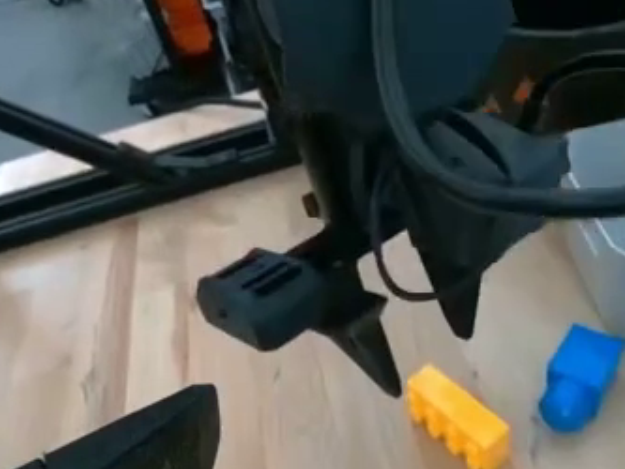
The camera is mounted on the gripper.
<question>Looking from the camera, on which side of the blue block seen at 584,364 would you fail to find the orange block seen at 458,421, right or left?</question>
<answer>right</answer>
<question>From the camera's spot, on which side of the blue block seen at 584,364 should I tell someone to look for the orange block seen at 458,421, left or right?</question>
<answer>left</answer>
